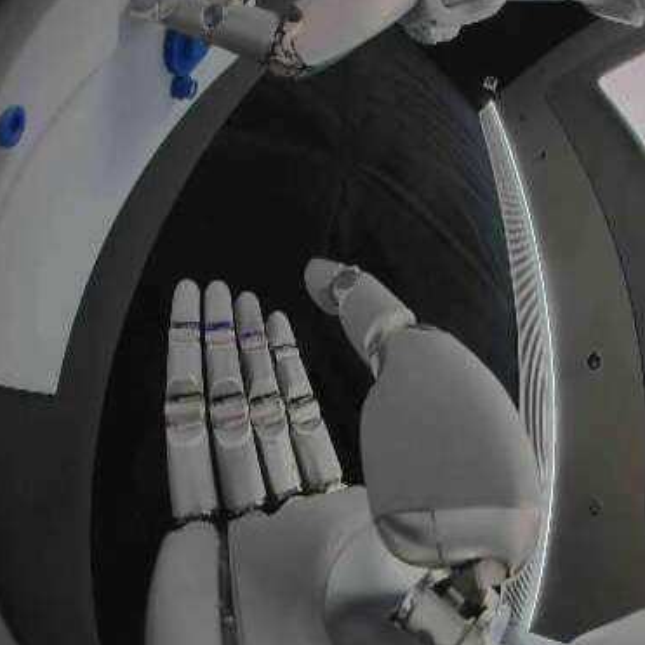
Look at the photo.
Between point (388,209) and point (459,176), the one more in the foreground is point (388,209).
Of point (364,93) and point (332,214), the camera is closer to point (332,214).
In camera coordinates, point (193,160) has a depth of 280 millimeters.
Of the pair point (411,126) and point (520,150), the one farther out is point (520,150).
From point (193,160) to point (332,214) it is 550 millimeters.
